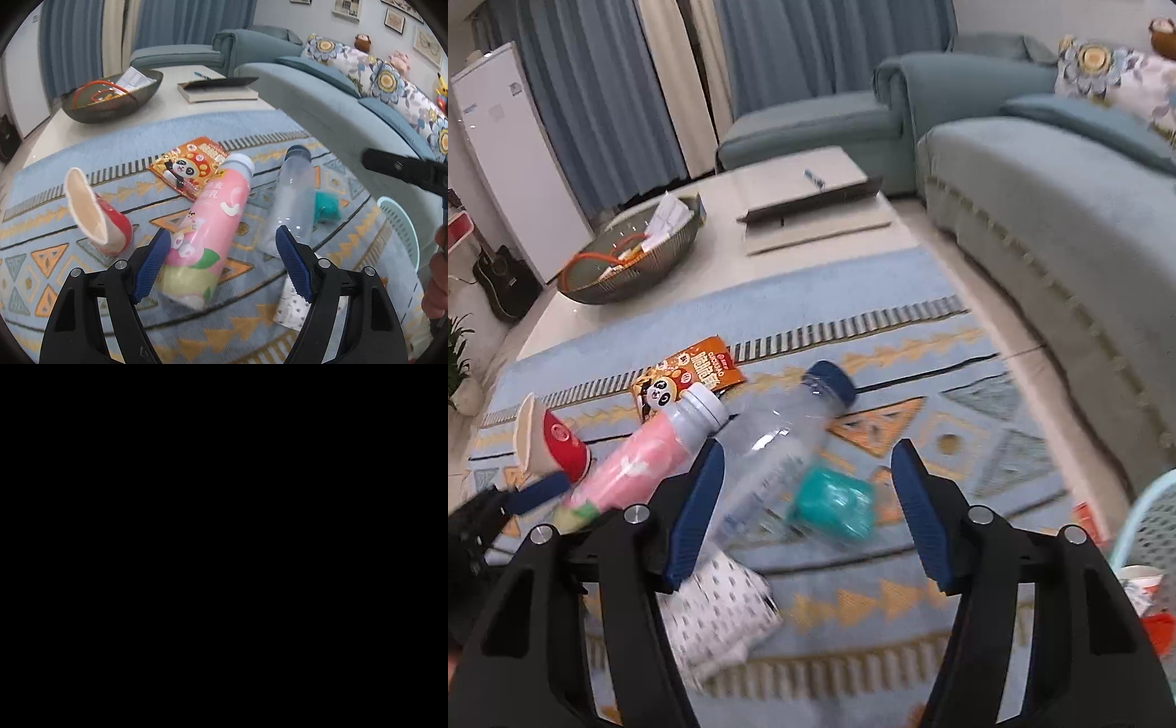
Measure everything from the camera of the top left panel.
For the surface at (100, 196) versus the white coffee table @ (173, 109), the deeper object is the white coffee table @ (173, 109).
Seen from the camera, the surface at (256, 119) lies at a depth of 36.7 centimetres.
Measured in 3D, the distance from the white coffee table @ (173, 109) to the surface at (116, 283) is 37.9 centimetres.
